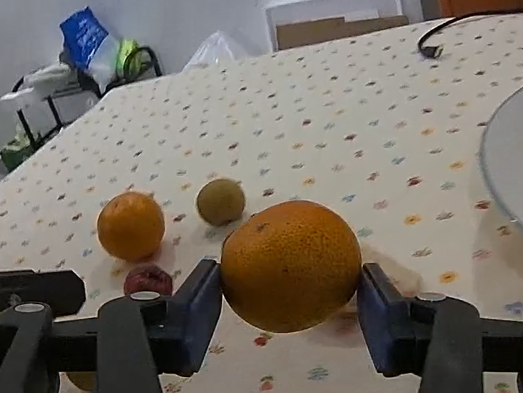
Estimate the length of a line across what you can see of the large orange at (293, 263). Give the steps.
Physical size ≈ 3.7 cm
Edge pixels: (235, 311), (345, 222)
Size in pixels = √((345 - 235)² + (311 - 222)²) = 141 px
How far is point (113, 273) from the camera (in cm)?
28.4
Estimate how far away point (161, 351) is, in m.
0.092
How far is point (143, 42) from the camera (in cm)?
196.9
